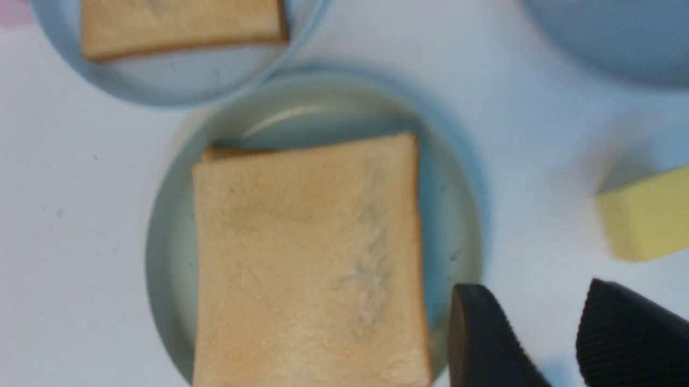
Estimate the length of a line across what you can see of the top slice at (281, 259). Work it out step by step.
True span ≈ 12.1 cm
Edges: (198, 259), (422, 259)
Apparent span = 422 − 198 = 224 px
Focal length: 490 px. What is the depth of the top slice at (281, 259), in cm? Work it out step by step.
Depth = focal length × true span ÷ apparent span = 490 × 12.1 ÷ 224 = 26.5 cm
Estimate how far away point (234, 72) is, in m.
0.306
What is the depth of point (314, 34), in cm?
30.4
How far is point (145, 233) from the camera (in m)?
0.316
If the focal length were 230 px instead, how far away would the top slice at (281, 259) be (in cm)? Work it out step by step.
Depth = focal length × true span ÷ apparent span = 230 × 12.1 ÷ 224 = 12.4 cm
